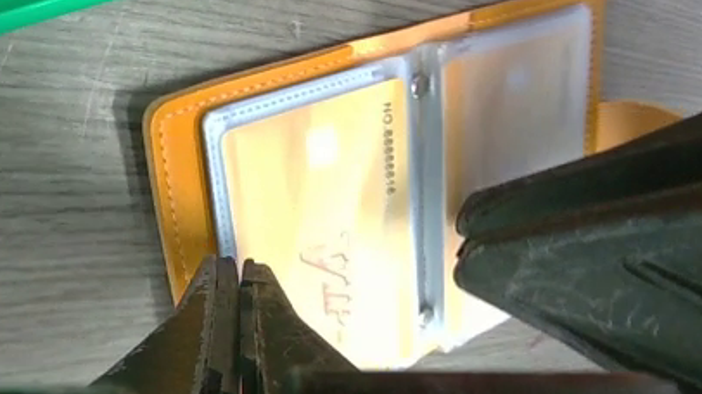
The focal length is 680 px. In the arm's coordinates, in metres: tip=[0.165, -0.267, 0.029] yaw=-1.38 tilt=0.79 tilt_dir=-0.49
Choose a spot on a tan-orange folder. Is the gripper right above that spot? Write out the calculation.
Tan-orange folder: pixel (173, 149)
Spot straight below the gripper: (199, 254)
Offset right in the image: about -0.009 m
Offset up in the image: about 0.027 m
Image right, in the arm's axes = (cos(yaw), sin(yaw)) = (cos(-1.38), sin(-1.38)) = (0.190, -0.982)
Image up, in the arm's axes = (-sin(yaw), cos(yaw)) = (0.982, 0.190)
Move = offset right * image right + offset up * image up = -0.009 * (0.190, -0.982) + 0.027 * (0.982, 0.190) = (0.025, 0.014) m
New position = tip + move = (0.165, -0.267) + (0.025, 0.014) = (0.190, -0.253) m
Distance to move = sqrt(0.025^2 + 0.014^2) = 0.029 m
Lined up (within 0.02 m)? 0.029 >= 0.02, so no
